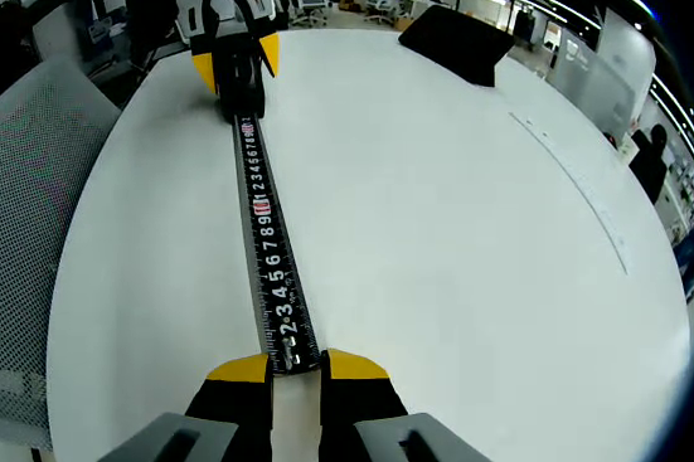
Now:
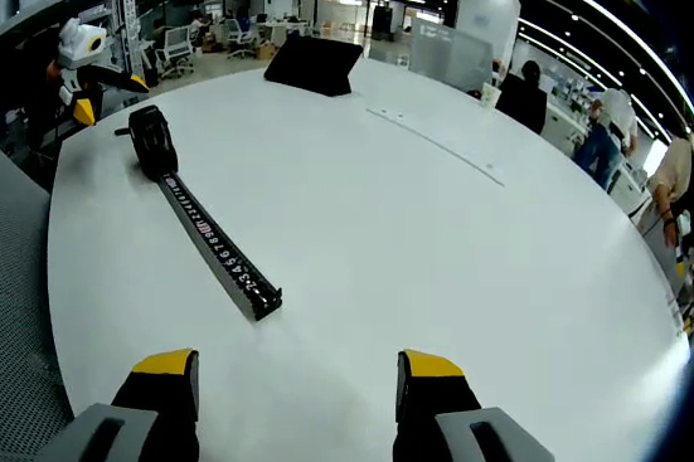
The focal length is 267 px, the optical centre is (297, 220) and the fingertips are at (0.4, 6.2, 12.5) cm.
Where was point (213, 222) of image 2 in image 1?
[277, 201]
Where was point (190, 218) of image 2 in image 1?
[249, 187]
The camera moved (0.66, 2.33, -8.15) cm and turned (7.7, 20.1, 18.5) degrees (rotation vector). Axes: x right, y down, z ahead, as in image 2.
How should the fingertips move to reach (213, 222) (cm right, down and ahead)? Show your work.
In image 1: (277, 201)
Lens distortion: small
Without the rotation = (277, 201) rotated by (-7.7, -20.1, -18.5) degrees = (178, 261)
Disparity in y = 261 - 222 = 39 px
Pixels from centre = 261 - 220 = 41 px
Depth = (focal length * move down - pixels from centre * move ahead) / disparity = (267 * 2.33 - 41 * (-8.15)) / 39 = (622.11 - (-334.15)) / 39 = 956.26 / 39 = 24.5 cm
Right of the camera ~ -8.0 cm
Down from the camera ~ 0.2 cm
From the fingertips = (right, down, depth) - fingertips = (-8.0, 0.2, 24.5) - (0.4, 6.2, 12.5) = (-8.4, -6.0, 12.0) cm
Between the fingers? no
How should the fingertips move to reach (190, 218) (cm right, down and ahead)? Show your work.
In image 1: (249, 187)
Lens distortion: too large to triangulate
Estimated depth ~ 24.8 cm
Right of the camera ~ -10.5 cm
Down from the camera ~ -0.2 cm
From the fingertips = (right, down, depth) - fingertips = (-10.5, -0.2, 24.8) - (0.4, 6.2, 12.5) = (-10.9, -6.4, 12.3) cm
Between the fingers? no
